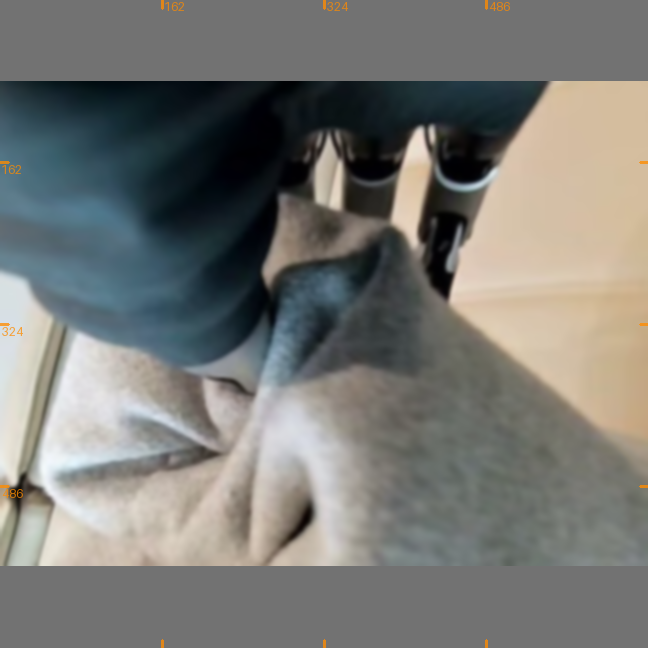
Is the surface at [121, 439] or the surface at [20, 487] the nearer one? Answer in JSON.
{"result": "surface at [121, 439]"}
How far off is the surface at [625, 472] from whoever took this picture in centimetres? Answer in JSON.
{"result_cm": 8.8}
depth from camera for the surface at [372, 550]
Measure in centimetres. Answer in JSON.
{"result_cm": 7.1}
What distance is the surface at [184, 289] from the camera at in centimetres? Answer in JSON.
{"result_cm": 6.2}
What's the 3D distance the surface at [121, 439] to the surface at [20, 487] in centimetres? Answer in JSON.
{"result_cm": 82.1}
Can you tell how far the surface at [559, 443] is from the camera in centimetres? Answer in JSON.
{"result_cm": 8.7}
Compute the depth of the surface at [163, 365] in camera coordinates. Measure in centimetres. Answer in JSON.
{"result_cm": 9.6}
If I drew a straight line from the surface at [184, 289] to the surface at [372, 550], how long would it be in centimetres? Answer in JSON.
{"result_cm": 5.0}
